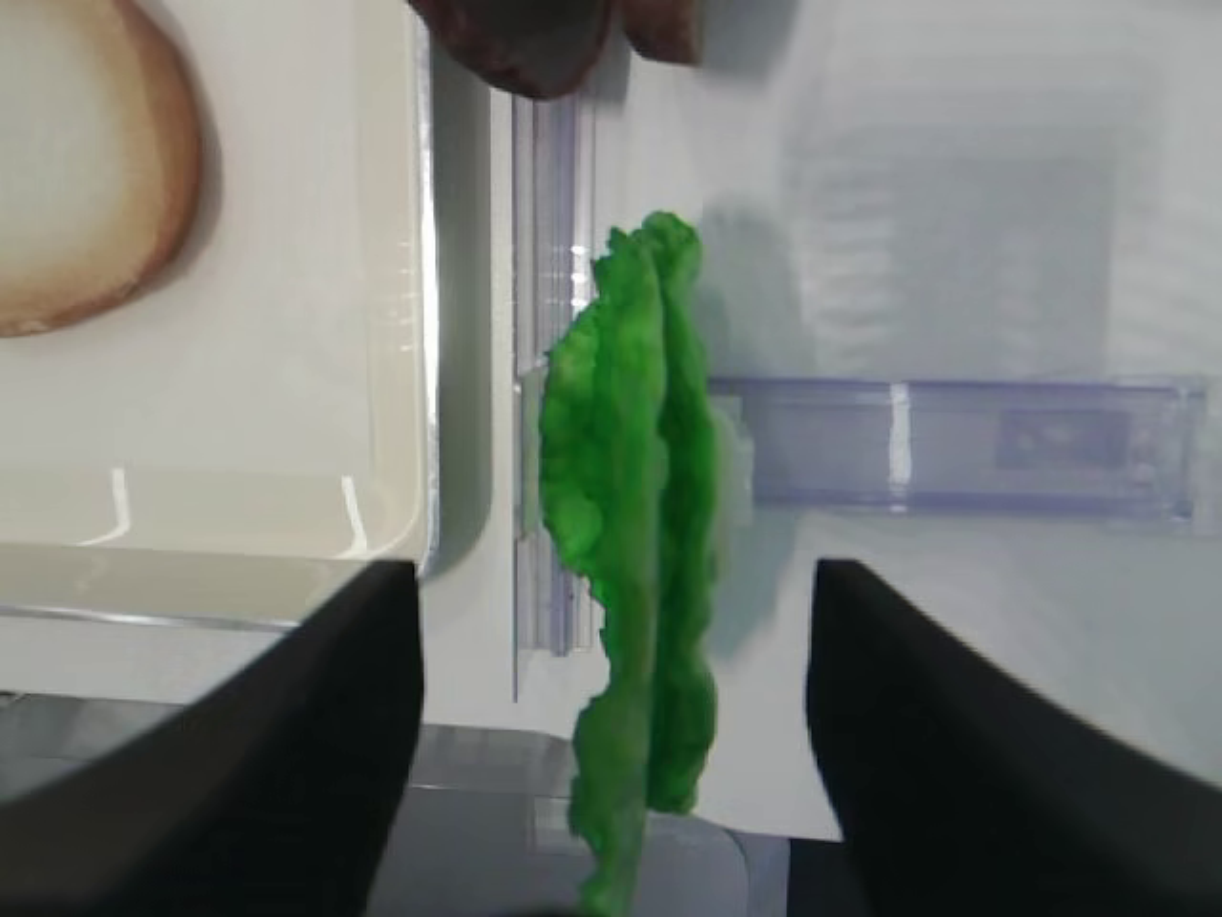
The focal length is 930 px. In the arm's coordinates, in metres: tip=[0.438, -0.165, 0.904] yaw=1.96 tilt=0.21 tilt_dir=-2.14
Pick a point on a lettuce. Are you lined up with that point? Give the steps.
Lettuce: pixel (640, 575)
Spot straight below the gripper: (615, 613)
Offset right in the image ≈ 0.003 m
Offset up in the image ≈ 0.004 m
Image right, in the arm's axes = (cos(yaw), sin(yaw)) = (cos(1.96), sin(1.96)) = (-0.379, 0.925)
Image up, in the arm's axes = (-sin(yaw), cos(yaw)) = (-0.925, -0.379)
Move = offset right · image right + offset up · image up = 0.003 · (-0.379, 0.925) + 0.004 · (-0.925, -0.379) = (-0.005, 0.001) m
New position = tip + move = (0.438, -0.165) + (-0.005, 0.001) = (0.433, -0.164) m
Length of the move = √((-0.005)² + 0.001²) = 0.005 m
Lined up (within 0.02 m)? 0.005 < 0.02, so yes
